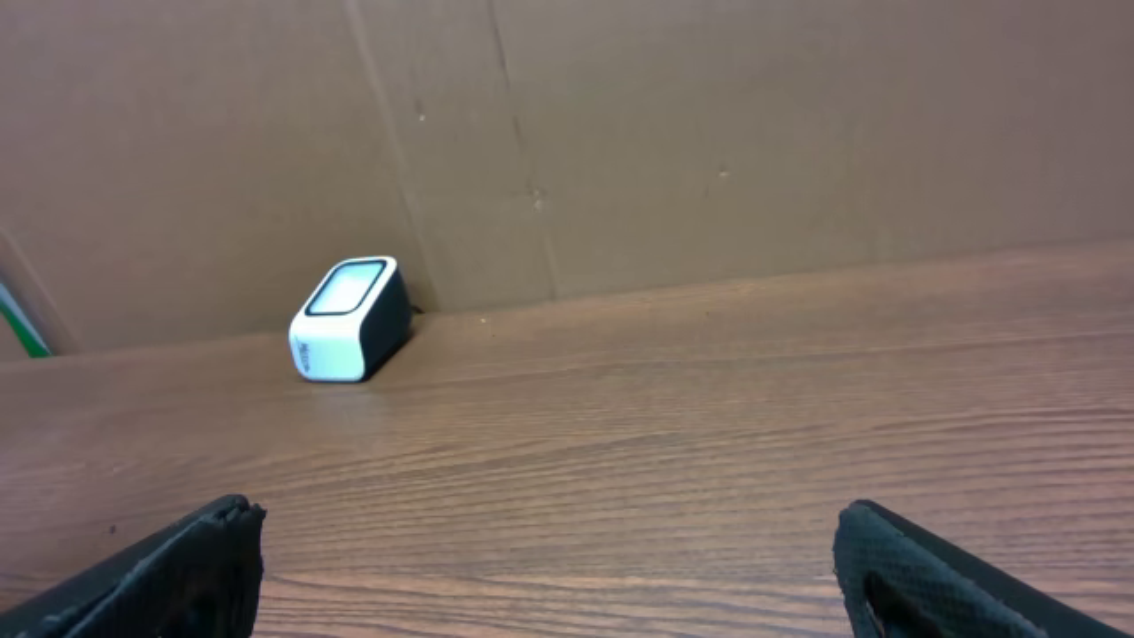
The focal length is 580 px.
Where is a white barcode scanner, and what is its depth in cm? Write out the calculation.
Location: (348, 330)
Edges: (300, 373), (399, 274)
Apparent size = √((399 − 300)² + (373 − 274)²) = 140 px
True size ≈ 14.1 cm
Depth = focal length × true size ÷ apparent size = 580 × 14.1 ÷ 140 = 58.4 cm
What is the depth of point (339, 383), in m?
0.579
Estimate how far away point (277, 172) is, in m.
0.665
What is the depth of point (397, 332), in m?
0.620
